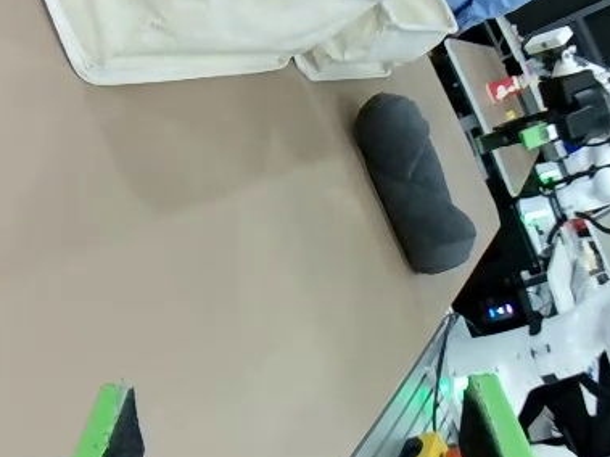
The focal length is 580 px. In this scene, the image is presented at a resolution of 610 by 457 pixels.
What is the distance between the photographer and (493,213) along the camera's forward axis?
1.090 metres

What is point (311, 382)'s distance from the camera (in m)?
0.432

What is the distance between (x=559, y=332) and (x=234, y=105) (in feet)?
2.370

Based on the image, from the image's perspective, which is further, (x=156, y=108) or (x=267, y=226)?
(x=267, y=226)

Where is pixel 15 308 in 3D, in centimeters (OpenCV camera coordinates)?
(-14.0, 3.9, 25.7)

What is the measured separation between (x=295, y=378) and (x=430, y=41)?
50.0 cm

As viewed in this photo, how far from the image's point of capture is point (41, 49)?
0.325 meters

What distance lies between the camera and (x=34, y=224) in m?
0.284

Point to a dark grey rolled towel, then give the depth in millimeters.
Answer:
(417, 182), 626 millimeters

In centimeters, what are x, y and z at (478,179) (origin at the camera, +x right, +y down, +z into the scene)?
(33.5, -9.5, 108.8)

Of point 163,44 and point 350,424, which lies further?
point 350,424

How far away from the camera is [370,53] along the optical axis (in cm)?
63.2

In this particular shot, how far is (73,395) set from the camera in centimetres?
26.6

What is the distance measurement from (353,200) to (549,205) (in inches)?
64.30

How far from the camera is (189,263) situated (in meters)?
0.372

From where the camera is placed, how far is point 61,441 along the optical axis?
251 mm

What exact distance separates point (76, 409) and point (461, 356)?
862 mm

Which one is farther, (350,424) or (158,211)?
(350,424)
